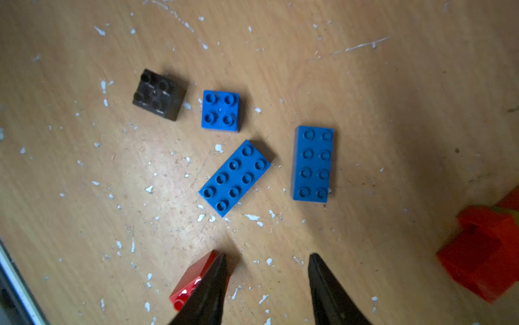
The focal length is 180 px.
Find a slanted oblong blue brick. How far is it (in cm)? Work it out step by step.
Pixel: (235, 177)
Edge pixels: (210, 205), (259, 151)
Size in the image = sqrt((259 - 210)**2 + (205 - 151)**2) = 73 px
Physical size ~ 6.3 cm
Depth = focal length * physical size / size in the image = 180 * 6.3 / 73 = 15.5 cm
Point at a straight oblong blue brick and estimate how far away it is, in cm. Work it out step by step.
Pixel: (312, 164)
Edge pixels: (293, 163), (331, 165)
Size in the image = sqrt((331 - 293)**2 + (165 - 163)**2) = 38 px
Physical size ~ 3.4 cm
Depth = focal length * physical size / size in the image = 180 * 3.4 / 38 = 16.1 cm
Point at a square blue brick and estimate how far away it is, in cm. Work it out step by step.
Pixel: (220, 110)
Edge pixels: (202, 109), (239, 112)
Size in the image = sqrt((239 - 202)**2 + (112 - 109)**2) = 37 px
Physical size ~ 3.3 cm
Depth = focal length * physical size / size in the image = 180 * 3.3 / 37 = 16.1 cm
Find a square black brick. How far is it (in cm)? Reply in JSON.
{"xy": [158, 94], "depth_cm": 15.9}
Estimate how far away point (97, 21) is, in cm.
17.4
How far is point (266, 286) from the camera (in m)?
0.186
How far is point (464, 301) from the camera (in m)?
0.189
